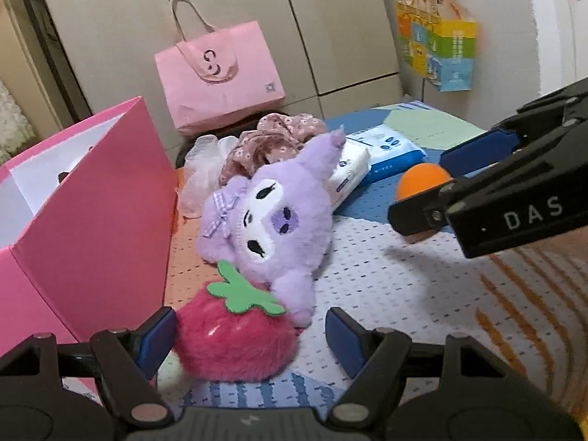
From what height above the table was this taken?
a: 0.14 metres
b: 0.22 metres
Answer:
a
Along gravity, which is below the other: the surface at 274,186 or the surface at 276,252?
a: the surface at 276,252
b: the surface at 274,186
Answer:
a
